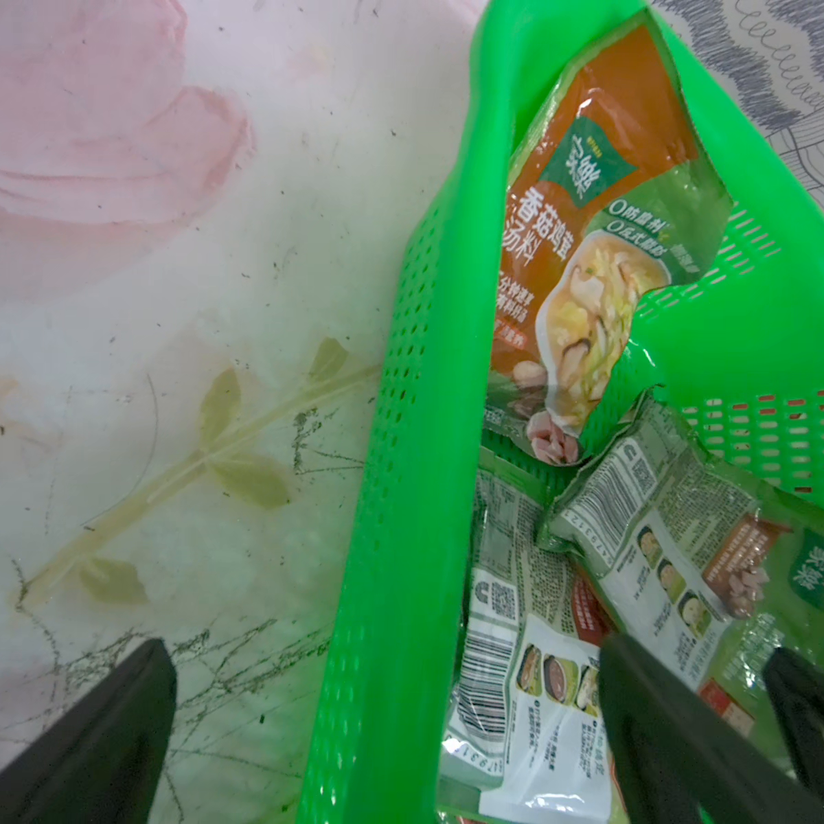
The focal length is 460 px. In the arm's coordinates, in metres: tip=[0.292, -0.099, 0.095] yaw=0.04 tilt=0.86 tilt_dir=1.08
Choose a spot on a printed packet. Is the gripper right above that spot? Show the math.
Printed packet: pixel (526, 757)
Where the gripper would land: (273, 607)
Offset right in the picture: about 0.089 m
Offset up in the picture: about -0.052 m
Picture right, in the arm's axes = (cos(yaw), sin(yaw)) = (cos(0.04), sin(0.04)) = (0.999, 0.040)
Picture up, in the arm's axes = (-sin(yaw), cos(yaw)) = (-0.040, 0.999)
Move = offset right * picture right + offset up * picture up = 0.089 * (0.999, 0.040) + (-0.052) * (-0.040, 0.999) = (0.091, -0.048) m
Target = tip + move = (0.292, -0.099) + (0.091, -0.048) = (0.383, -0.147) m
Length of the move = sqrt(0.091^2 + (-0.048)^2) = 0.103 m
Lined up (within 0.02 m)? 0.103 >= 0.02, so no
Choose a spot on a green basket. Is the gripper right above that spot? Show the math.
Green basket: pixel (759, 341)
Where the gripper would land: (273, 607)
Offset right in the picture: about 0.246 m
Offset up in the picture: about 0.117 m
Picture right, in the arm's axes = (cos(yaw), sin(yaw)) = (cos(0.04), sin(0.04)) = (0.999, 0.040)
Picture up, in the arm's axes = (-sin(yaw), cos(yaw)) = (-0.040, 0.999)
Move = offset right * picture right + offset up * picture up = 0.246 * (0.999, 0.040) + 0.117 * (-0.040, 0.999) = (0.241, 0.127) m
Target = tip + move = (0.292, -0.099) + (0.241, 0.127) = (0.533, 0.028) m
Length of the move = sqrt(0.241^2 + 0.127^2) = 0.272 m
Lined up (within 0.02 m)? 0.272 >= 0.02, so no
